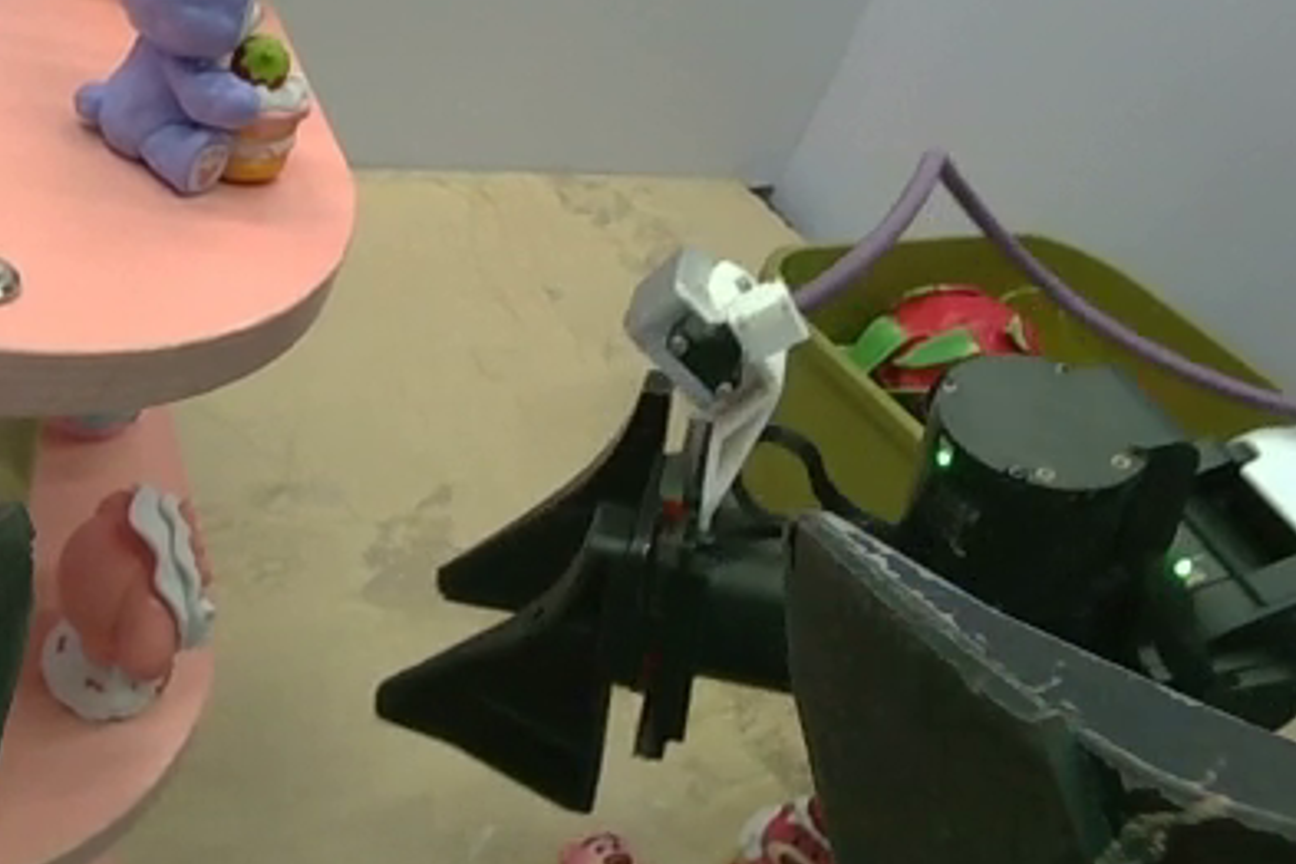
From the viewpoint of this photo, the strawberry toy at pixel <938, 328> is 85.1 centimeters away.
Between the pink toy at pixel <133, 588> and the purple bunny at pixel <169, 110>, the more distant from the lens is the pink toy.
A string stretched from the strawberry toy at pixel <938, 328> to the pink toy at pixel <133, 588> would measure 65.5 centimeters.
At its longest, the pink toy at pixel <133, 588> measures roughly 6.6 centimeters.
